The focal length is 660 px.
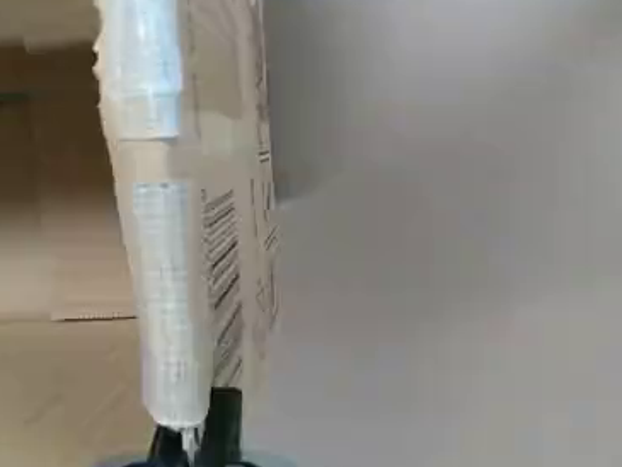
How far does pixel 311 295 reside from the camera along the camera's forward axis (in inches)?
15.47

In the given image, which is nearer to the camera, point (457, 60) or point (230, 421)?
point (230, 421)

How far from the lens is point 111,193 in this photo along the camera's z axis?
33.4 centimetres

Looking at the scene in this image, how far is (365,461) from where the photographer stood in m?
0.399

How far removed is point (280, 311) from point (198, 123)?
0.905 ft

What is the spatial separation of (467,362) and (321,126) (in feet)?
0.526

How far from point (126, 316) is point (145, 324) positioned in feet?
0.737

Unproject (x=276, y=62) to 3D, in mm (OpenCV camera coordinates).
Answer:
(-20, -101, 383)

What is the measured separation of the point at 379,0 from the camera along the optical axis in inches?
15.15

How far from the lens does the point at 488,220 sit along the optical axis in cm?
39.3

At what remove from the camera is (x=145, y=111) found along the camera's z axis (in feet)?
0.365

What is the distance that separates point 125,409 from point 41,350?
0.092 metres

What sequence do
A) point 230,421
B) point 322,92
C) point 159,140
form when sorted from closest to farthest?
point 159,140 → point 230,421 → point 322,92

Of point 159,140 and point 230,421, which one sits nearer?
point 159,140

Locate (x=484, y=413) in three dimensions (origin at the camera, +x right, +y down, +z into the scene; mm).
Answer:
(99, 103, 399)

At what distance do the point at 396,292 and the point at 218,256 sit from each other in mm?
261

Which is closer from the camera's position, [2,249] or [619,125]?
[2,249]

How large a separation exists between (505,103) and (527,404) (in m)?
0.174

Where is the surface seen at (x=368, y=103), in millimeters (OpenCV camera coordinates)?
(33, -77, 388)

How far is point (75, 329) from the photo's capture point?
32.4cm

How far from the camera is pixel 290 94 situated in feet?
1.260

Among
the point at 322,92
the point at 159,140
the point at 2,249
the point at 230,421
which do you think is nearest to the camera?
the point at 159,140

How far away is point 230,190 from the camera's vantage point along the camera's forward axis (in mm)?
158
